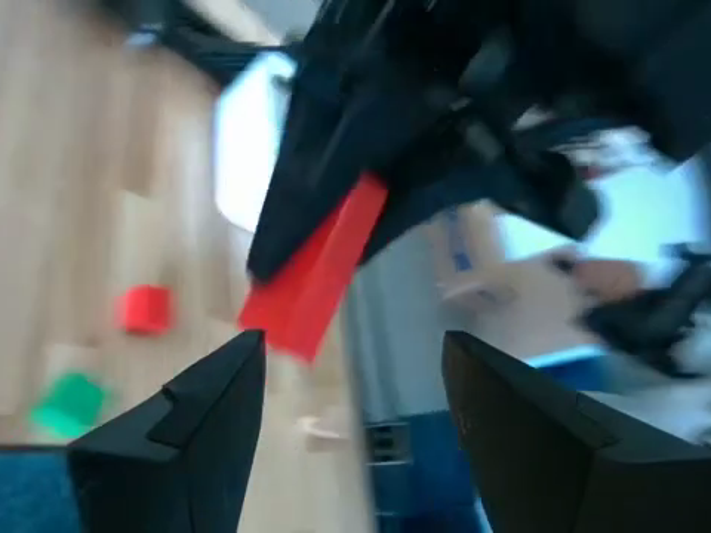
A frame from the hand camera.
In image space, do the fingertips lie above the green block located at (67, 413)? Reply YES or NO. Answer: YES
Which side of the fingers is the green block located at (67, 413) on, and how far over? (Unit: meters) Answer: left by 0.166
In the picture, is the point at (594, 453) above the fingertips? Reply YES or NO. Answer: NO
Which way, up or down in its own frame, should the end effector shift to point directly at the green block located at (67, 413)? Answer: down
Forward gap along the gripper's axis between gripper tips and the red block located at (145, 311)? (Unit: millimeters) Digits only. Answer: 235
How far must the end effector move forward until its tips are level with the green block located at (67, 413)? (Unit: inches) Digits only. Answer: 5.9
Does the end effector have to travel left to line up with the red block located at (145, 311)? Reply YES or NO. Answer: YES
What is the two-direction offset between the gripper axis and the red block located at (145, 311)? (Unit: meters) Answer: left by 0.142, down by 0.098
